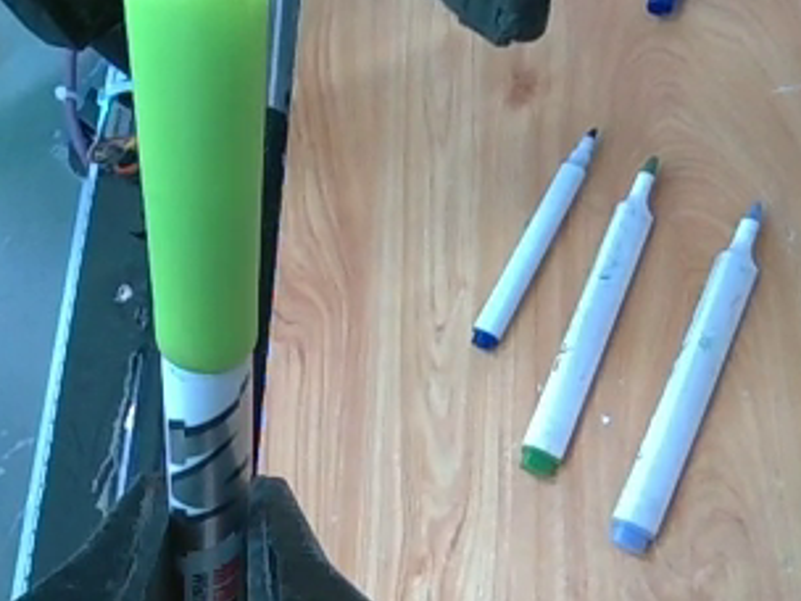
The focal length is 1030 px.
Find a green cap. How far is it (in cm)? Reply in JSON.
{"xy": [198, 19], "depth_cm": 8.2}
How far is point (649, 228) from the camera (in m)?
0.33
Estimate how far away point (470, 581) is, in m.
0.33
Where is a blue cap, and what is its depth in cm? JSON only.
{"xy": [631, 539], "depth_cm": 29.1}
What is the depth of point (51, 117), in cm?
61.5
